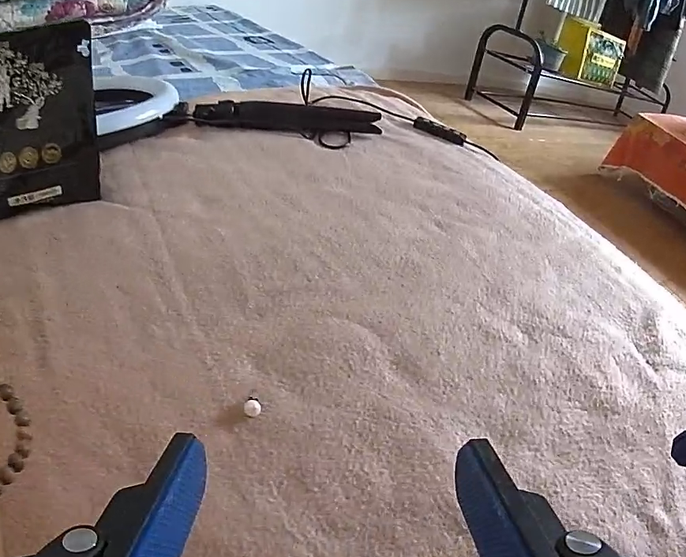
Looking at this photo, what's the depth of the point at (427, 365)? (Unit: inches)
11 in
Depth difference? the point at (263, 3) vs. the point at (107, 547). (Unit: inches)
58 in
Work out how far the point at (669, 481) is from the camera's viewpoint. (Unit: inches)
10 in
If you measured from the camera, how much farther would the point at (637, 233) be than the point at (423, 491)? (Unit: inches)
43 in
